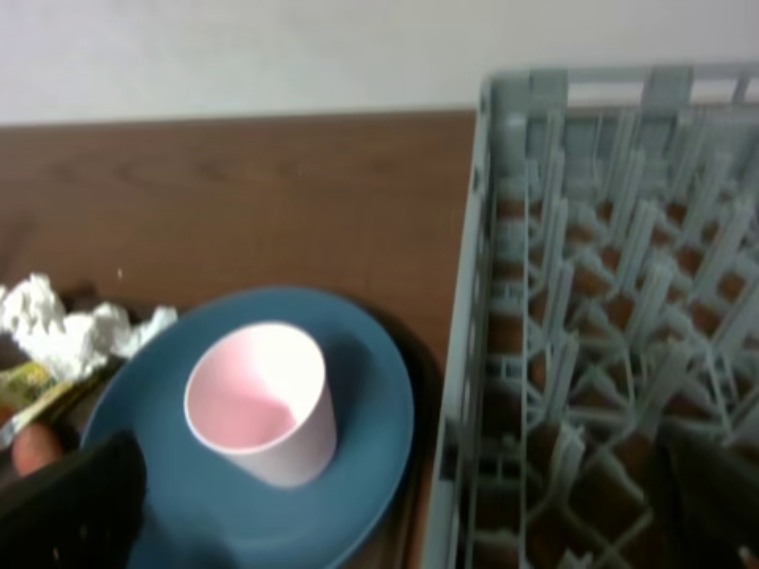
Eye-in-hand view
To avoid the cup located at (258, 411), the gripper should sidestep right.
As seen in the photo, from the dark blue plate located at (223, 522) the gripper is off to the right.
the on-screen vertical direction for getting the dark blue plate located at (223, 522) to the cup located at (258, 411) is up
